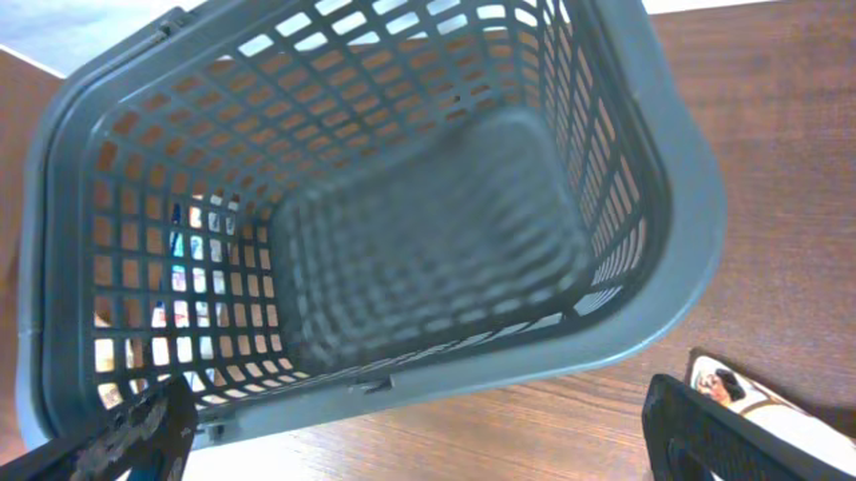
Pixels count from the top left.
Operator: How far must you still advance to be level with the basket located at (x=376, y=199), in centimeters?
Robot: about 41.7 centimeters
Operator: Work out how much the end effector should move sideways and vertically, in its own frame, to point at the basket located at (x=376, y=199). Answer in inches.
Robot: 2.3 inches left, 4.0 inches down
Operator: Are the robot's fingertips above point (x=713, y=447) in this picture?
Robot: yes
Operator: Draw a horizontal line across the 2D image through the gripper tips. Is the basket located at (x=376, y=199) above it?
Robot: yes
